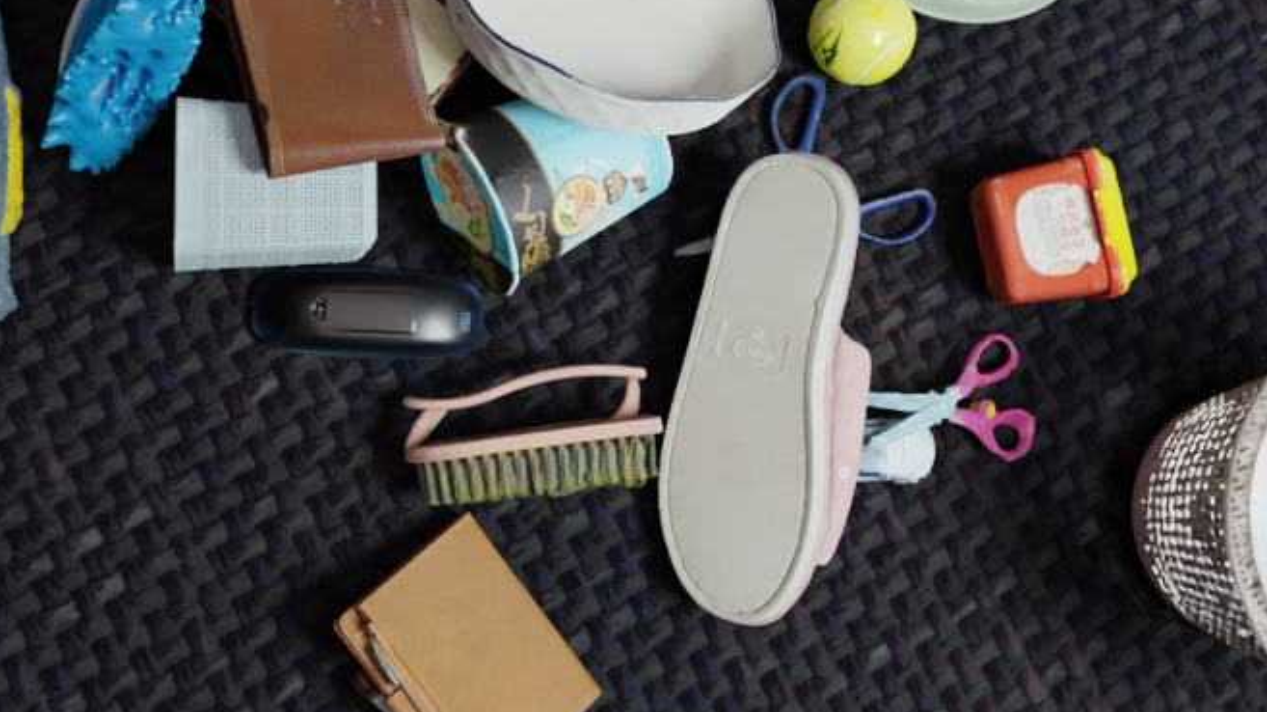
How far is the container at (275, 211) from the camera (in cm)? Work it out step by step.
Opposite edges: (173, 185), (377, 185)
True size across the line of sight ≈ 11.5 cm
Apparent size = 377 − 173 = 204 px
Focal length ≈ 1770 px
Distance from the camera = focal length × true size ÷ apparent size = 1770 × 11.5 ÷ 204 = 99.8 cm
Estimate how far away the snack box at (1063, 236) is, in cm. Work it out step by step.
Opposite edges: (1076, 150), (1111, 298)
True size across the line of sight ≈ 9.3 cm
Apparent size = √((1111 − 1076)² + (298 − 150)²) = 152 px
Distance from the camera = focal length × true size ÷ apparent size = 1770 × 9.3 ÷ 152 = 108.3 cm
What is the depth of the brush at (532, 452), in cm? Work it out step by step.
Opposite edges: (404, 457), (662, 421)
True size across the line of sight ≈ 15.0 cm
Apparent size = √((662 − 404)² + (457 − 421)²) = 260 px
Distance from the camera = focal length × true size ÷ apparent size = 1770 × 15.0 ÷ 260 = 102.1 cm
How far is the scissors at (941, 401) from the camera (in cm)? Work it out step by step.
Opposite edges: (865, 440), (1033, 438)
True size across the line of sight ≈ 10.1 cm
Apparent size = √((1033 − 865)² + (440 − 438)²) = 168 px
Distance from the camera = focal length × true size ÷ apparent size = 1770 × 10.1 ÷ 168 = 106.4 cm
